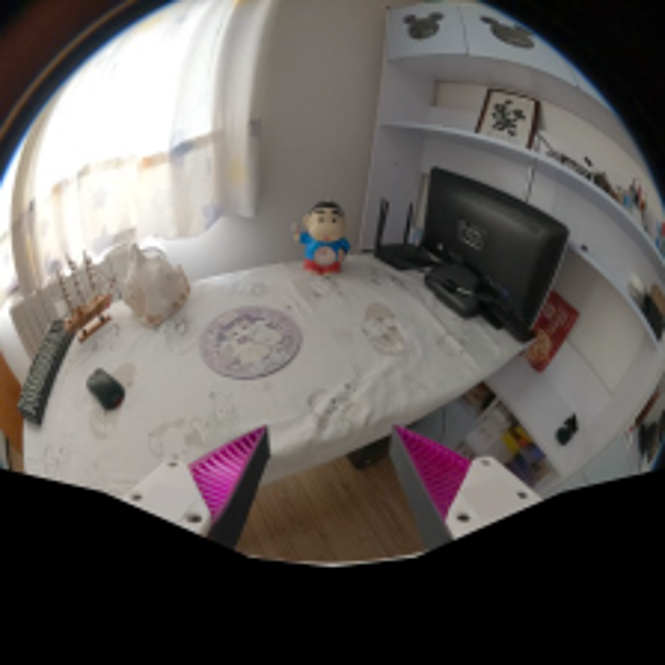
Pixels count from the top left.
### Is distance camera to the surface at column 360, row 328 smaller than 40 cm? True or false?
False.

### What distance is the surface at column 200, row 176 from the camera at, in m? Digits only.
0.596

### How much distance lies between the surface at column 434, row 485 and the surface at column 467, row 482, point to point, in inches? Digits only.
0.6

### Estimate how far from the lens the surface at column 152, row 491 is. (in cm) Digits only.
6.5

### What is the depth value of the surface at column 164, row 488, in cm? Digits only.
7.0

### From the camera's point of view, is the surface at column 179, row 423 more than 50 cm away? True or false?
False.

